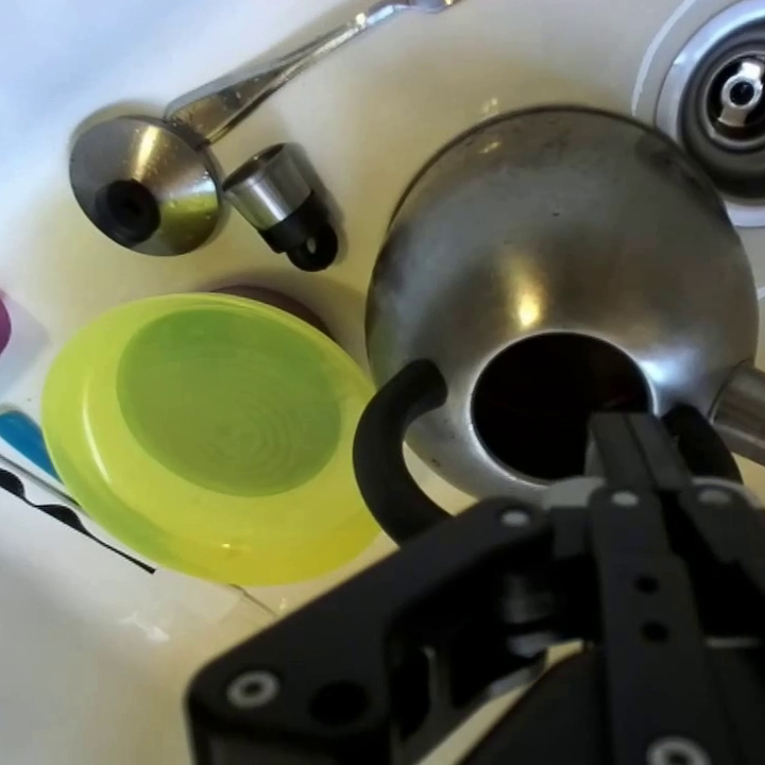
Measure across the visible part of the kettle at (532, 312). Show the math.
Physical size ≈ 17.7 cm
Edge pixels: (366, 341), (752, 275)
Apparent size = √((752 - 366)² + (341 - 275)²) = 392 px
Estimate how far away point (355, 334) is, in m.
0.449
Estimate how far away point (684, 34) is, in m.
0.359
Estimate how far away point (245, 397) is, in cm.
40.8
